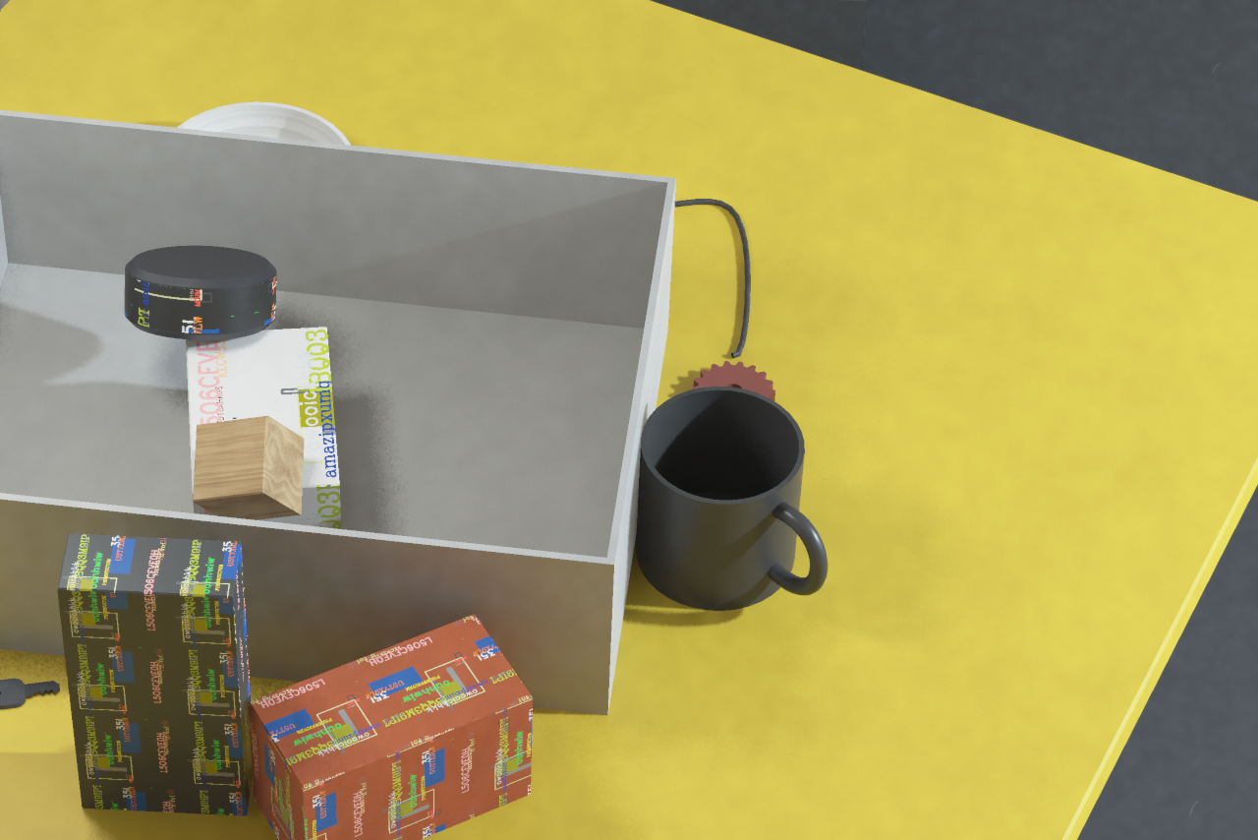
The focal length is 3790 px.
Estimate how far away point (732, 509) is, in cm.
203.0
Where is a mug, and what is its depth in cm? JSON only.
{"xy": [723, 534], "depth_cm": 204.4}
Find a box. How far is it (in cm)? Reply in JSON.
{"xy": [394, 741], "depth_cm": 191.2}
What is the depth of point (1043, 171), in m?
2.35
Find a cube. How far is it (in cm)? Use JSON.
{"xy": [249, 468], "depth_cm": 201.0}
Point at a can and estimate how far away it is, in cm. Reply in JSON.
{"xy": [200, 292], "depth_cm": 209.9}
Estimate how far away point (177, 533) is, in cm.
196.9
